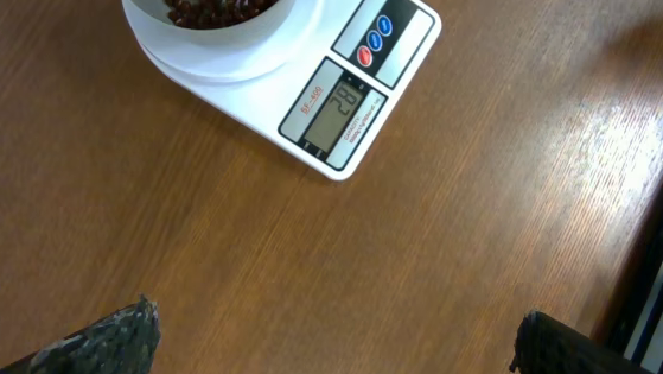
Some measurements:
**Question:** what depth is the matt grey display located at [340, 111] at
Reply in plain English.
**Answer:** From the lens, the matt grey display located at [340, 111] is about 28.3 cm away.

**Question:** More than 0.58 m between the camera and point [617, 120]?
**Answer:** No

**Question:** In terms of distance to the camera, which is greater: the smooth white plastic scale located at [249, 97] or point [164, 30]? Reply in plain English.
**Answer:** Given the smooth white plastic scale located at [249, 97] and point [164, 30], the farther one from the lens is the smooth white plastic scale located at [249, 97].

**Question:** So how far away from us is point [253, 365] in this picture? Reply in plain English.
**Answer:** Point [253, 365] lies at roughly 27.7 cm from the camera.

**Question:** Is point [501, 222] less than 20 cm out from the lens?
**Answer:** No

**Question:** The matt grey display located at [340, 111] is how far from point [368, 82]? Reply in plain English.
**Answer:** A string stretched from point [368, 82] to the matt grey display located at [340, 111] would measure 3.0 cm.

